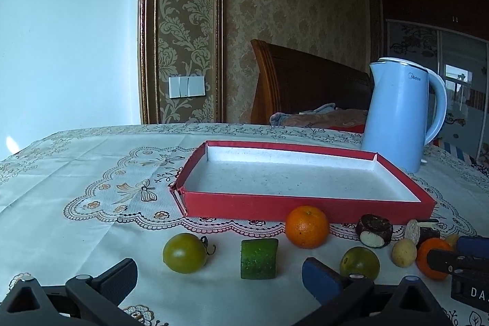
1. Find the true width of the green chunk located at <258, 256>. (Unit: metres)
Edge to edge, the green chunk located at <258, 256> spans 0.026 m.
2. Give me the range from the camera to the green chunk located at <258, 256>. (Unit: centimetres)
The green chunk located at <258, 256> appears at a camera distance of 18.5 cm.
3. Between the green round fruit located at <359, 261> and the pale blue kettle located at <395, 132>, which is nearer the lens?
In the comparison between the pale blue kettle located at <395, 132> and the green round fruit located at <359, 261>, the closer to the camera is the green round fruit.
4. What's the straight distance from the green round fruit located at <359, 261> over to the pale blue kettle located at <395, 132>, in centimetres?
The pale blue kettle located at <395, 132> lies at a distance from the green round fruit located at <359, 261> of about 38.6 cm.
